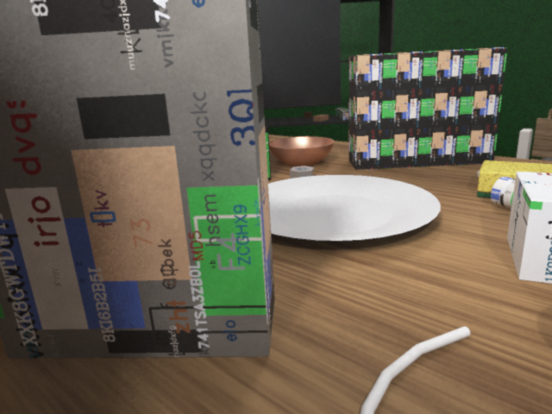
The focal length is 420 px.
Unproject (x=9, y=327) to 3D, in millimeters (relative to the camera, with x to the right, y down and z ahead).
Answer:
(-160, 72, 253)

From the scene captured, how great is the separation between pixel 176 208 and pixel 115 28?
90mm

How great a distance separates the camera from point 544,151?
67.72 inches

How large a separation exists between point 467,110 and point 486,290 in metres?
0.40

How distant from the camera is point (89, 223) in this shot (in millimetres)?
228

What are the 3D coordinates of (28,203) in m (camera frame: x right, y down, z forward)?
(-0.132, -0.002, 0.226)

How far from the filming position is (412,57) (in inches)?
23.82

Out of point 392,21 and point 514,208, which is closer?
point 514,208

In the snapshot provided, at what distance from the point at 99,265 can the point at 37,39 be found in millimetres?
118

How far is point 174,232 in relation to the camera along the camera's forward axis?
0.23 metres

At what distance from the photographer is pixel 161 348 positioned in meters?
0.25

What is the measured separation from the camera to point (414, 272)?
341mm

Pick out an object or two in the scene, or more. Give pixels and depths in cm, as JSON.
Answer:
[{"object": "bowl", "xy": [301, 154], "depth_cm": 66.6}, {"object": "box", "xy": [424, 108], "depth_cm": 62.8}, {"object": "plate", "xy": [348, 207], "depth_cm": 48.4}]

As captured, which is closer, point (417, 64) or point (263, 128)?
point (263, 128)

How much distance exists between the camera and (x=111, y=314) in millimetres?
247

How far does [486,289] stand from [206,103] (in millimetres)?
243

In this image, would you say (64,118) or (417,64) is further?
(417,64)

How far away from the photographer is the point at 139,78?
0.20 m
